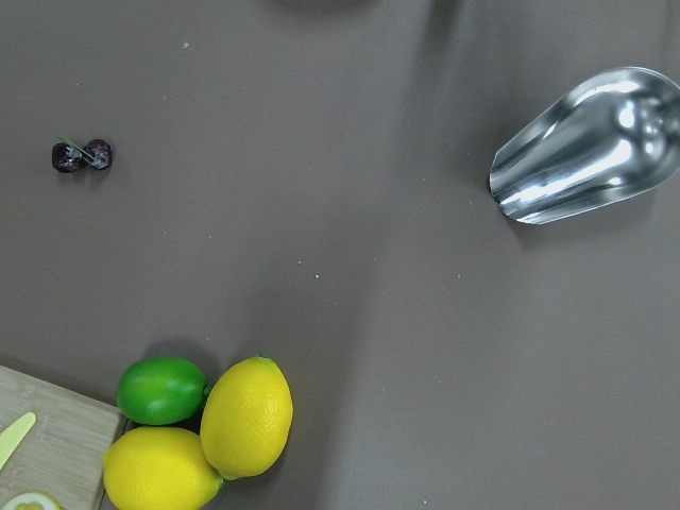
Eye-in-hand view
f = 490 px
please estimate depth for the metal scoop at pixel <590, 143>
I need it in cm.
Approx. 38.7 centimetres.

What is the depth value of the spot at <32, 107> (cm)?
Approx. 46.1 centimetres.

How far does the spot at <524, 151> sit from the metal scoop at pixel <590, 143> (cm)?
Approx. 5.0 centimetres.

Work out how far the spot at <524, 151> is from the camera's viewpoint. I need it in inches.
Approx. 15.6 inches.

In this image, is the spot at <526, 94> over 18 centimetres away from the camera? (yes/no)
Yes.

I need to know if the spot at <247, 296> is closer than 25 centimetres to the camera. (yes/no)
No.

